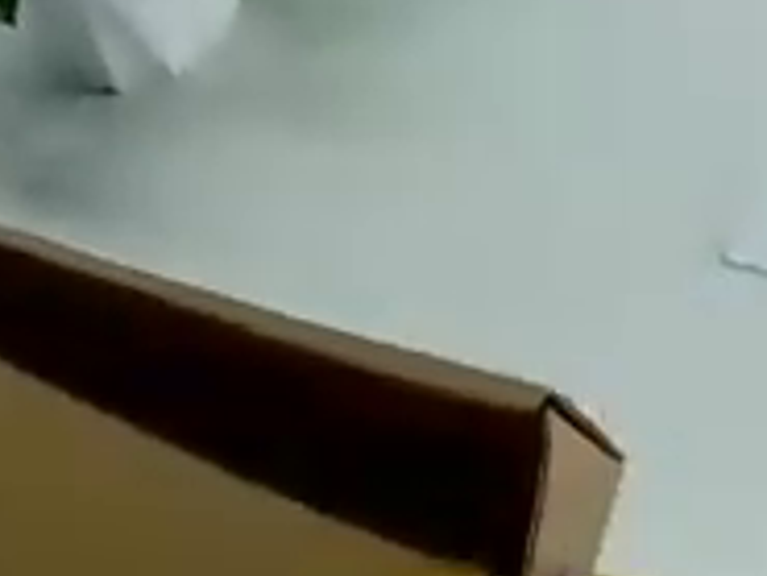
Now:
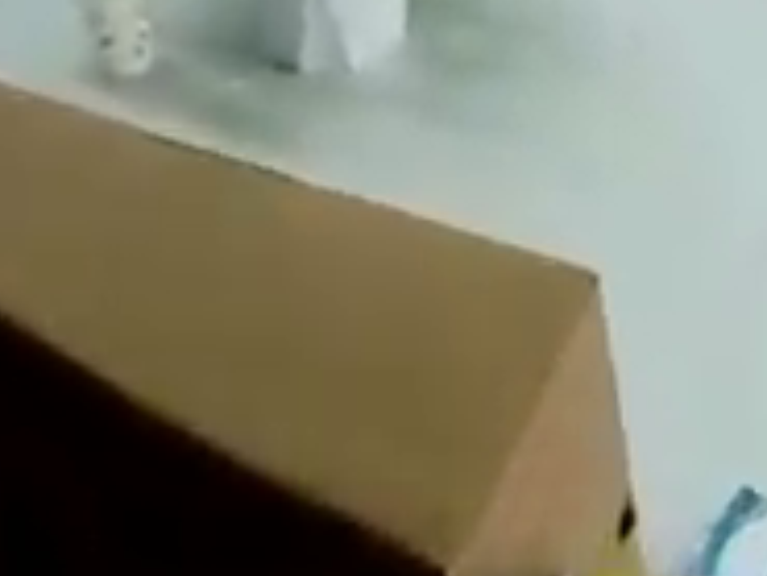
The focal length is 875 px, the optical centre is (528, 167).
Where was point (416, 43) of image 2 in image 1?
[255, 12]
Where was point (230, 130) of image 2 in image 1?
[45, 210]
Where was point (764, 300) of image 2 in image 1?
[704, 358]
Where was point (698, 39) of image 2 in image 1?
out of view
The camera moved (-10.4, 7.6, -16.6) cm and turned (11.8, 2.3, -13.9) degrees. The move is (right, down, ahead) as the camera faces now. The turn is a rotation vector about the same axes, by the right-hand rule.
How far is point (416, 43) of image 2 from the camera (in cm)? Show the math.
Same point in image 1: (255, 12)
Lens distortion: too large to triangulate
Estimated depth ≈ 77.2 cm
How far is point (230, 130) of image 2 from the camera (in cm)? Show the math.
Same point in image 1: (45, 210)
Lens distortion: too large to triangulate
Estimated depth ≈ 62.6 cm
